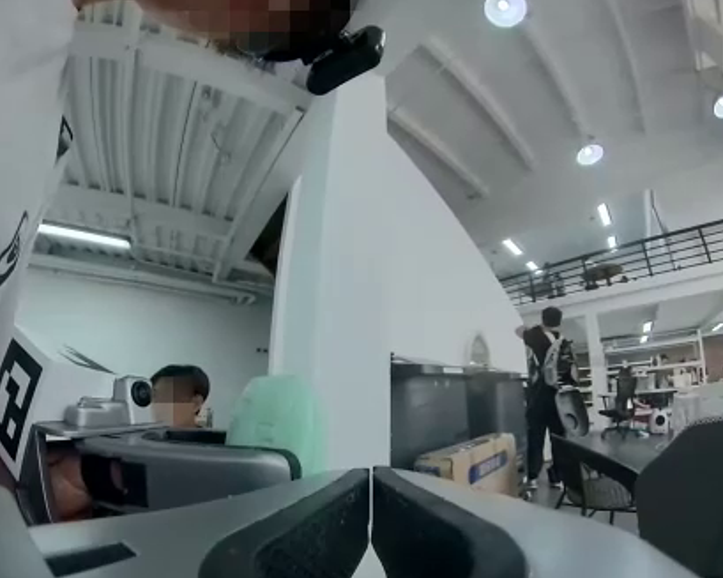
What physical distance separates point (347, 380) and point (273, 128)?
1.821 m

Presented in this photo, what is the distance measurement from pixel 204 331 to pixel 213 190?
2.076m

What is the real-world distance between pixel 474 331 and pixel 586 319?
11.477ft

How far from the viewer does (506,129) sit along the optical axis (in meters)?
3.838

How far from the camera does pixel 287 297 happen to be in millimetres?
769

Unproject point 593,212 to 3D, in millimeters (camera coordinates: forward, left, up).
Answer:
(4382, -4555, 1697)

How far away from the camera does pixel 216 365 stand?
3329mm

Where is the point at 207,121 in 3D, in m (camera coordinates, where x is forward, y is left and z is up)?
(1.599, 1.033, 1.188)

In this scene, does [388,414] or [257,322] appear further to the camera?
[257,322]

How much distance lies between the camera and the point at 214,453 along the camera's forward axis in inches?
3.32

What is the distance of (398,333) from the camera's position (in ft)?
6.224

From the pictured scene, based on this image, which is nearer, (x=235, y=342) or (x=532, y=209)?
(x=235, y=342)

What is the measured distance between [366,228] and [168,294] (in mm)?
3698

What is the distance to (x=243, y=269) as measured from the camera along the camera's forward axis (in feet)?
10.488

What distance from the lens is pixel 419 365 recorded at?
3.282 feet

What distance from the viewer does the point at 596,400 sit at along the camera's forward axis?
11.346 feet

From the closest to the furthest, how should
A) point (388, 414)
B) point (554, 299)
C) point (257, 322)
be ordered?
point (388, 414) → point (257, 322) → point (554, 299)

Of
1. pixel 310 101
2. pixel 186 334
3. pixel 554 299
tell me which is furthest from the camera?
pixel 554 299

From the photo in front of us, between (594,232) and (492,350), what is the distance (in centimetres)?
409.5

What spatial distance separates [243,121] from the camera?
165.1 cm

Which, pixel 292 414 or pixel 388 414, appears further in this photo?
pixel 388 414

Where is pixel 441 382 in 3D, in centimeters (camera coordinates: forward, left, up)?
(109.2, -35.2, -40.4)

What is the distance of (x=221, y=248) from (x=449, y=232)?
250.7cm
